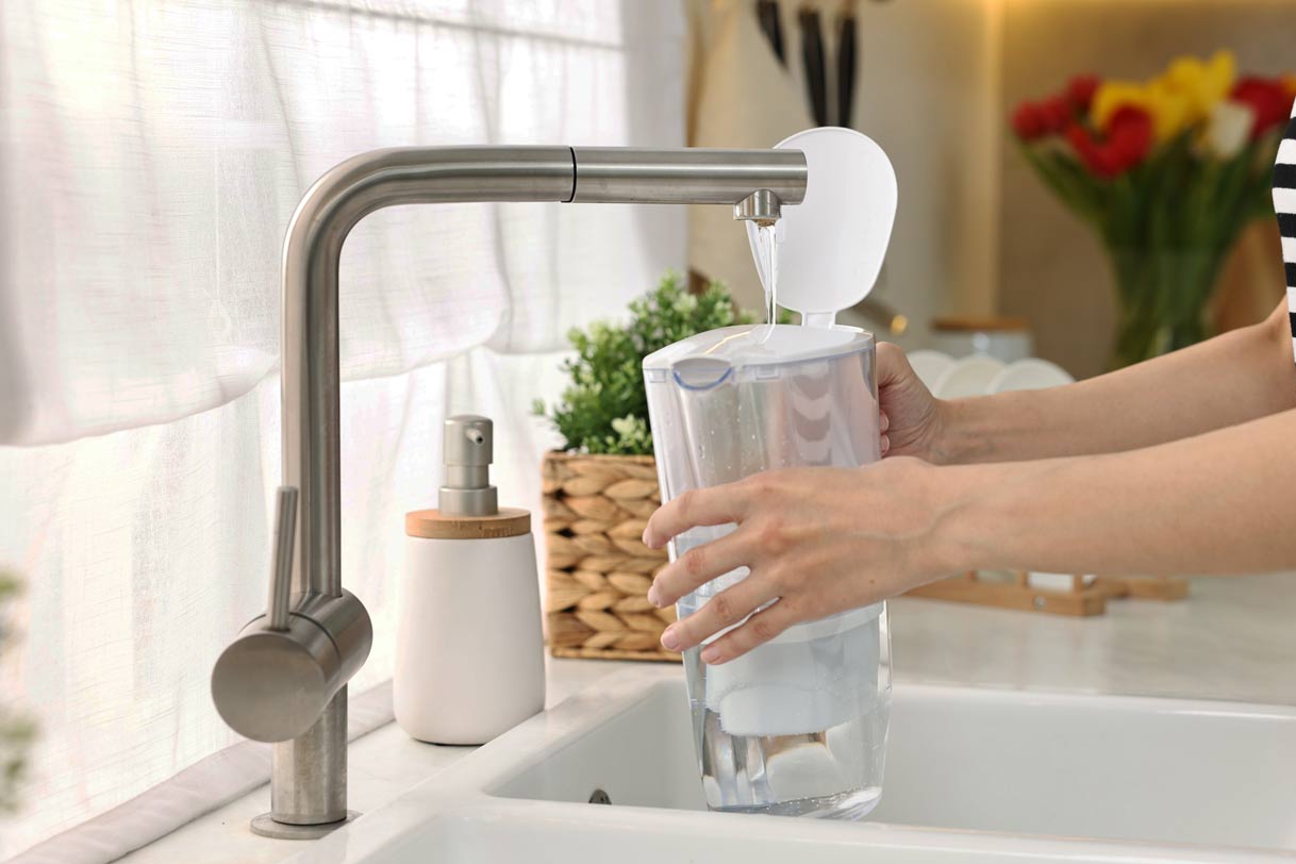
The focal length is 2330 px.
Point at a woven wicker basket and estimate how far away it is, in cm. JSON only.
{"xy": [602, 557], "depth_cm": 154.0}
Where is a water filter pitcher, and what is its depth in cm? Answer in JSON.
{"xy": [816, 665], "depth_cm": 111.6}
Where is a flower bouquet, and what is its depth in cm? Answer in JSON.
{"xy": [1161, 182], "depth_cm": 279.4}
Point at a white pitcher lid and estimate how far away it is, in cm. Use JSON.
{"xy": [750, 350], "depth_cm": 110.1}
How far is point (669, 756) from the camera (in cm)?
140.6
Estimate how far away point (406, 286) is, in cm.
149.7
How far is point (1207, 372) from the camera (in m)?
1.359
